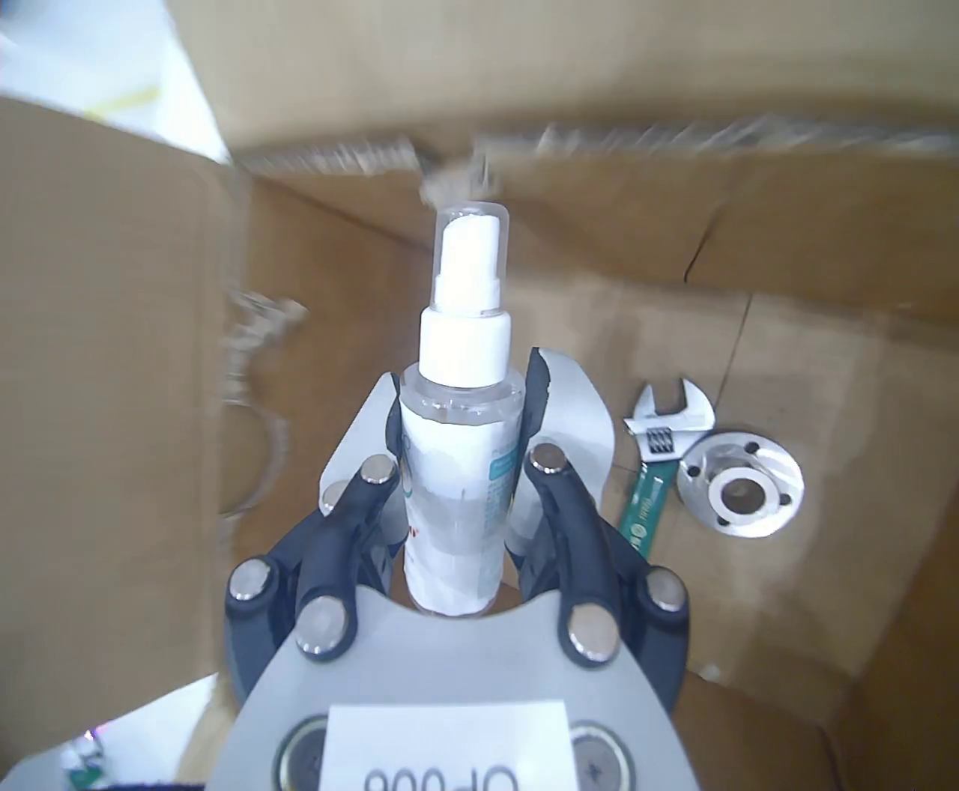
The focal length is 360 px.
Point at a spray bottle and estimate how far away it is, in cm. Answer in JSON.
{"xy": [461, 399], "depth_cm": 10.4}
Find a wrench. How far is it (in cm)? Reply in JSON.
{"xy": [664, 437], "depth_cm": 19.3}
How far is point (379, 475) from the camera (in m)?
0.086
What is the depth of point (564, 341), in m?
0.220
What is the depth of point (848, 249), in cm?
9.3
